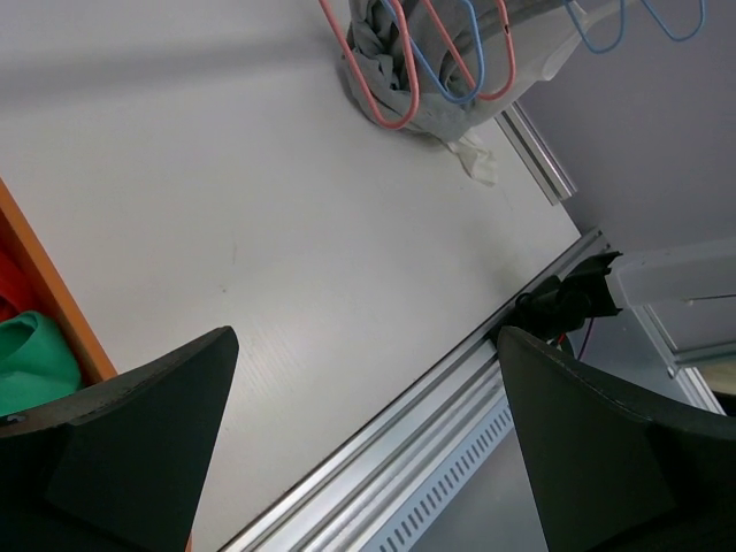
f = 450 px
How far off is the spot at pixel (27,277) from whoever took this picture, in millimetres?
about 300 mm
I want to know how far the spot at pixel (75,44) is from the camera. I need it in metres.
about 0.469 m
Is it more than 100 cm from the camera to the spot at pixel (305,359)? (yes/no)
no
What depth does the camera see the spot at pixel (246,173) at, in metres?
about 0.522 m
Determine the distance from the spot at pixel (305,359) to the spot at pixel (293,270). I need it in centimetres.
about 10.1 cm
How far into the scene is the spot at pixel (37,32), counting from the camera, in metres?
about 0.453 m
